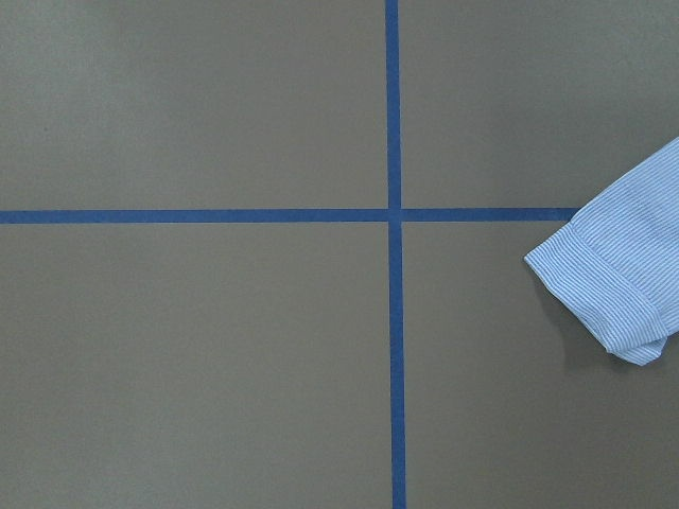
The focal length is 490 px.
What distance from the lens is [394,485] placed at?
1.158ft

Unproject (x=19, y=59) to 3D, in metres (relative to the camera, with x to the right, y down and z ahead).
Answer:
(-0.247, -0.153, 0.378)

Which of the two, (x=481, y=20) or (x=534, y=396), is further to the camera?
(x=481, y=20)

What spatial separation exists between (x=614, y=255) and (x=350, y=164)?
0.203 metres

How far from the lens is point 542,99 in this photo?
14.76 inches

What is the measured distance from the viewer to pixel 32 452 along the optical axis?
0.355 m

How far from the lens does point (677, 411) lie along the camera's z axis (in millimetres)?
355

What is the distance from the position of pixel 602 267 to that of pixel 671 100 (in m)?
0.145

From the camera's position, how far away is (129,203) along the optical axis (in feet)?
1.211

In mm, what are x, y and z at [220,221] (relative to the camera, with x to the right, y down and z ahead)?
(-89, -27, 368)

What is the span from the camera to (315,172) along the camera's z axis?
0.371 m

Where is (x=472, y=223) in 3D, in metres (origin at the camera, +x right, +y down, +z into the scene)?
(0.099, -0.025, 0.368)

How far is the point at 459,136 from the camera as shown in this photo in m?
0.373

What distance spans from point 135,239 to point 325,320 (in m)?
0.154

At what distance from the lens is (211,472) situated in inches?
13.91

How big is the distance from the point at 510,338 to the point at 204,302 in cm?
22.6

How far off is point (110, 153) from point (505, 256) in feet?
1.002

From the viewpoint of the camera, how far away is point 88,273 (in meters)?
0.365

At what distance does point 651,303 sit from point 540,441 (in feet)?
0.406
